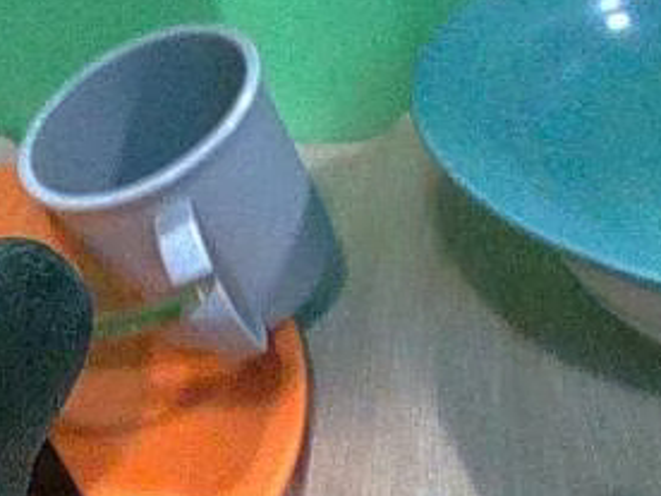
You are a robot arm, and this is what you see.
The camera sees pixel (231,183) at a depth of 0.26 m.
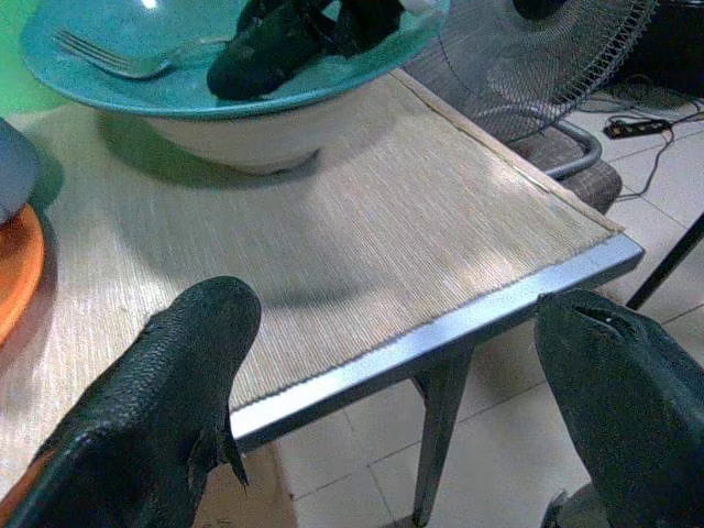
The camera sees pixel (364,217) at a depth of 0.24 m.
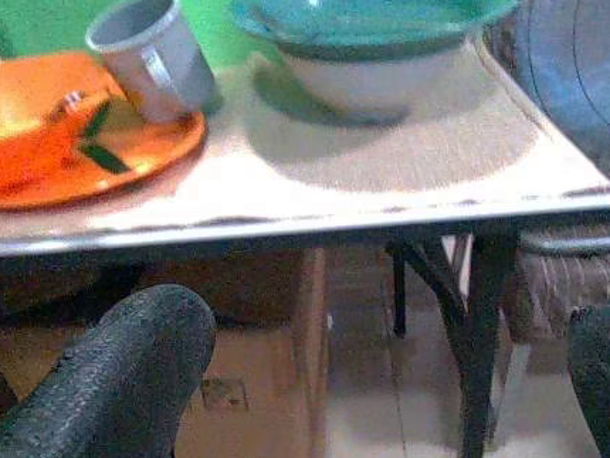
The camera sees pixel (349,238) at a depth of 0.35 m.
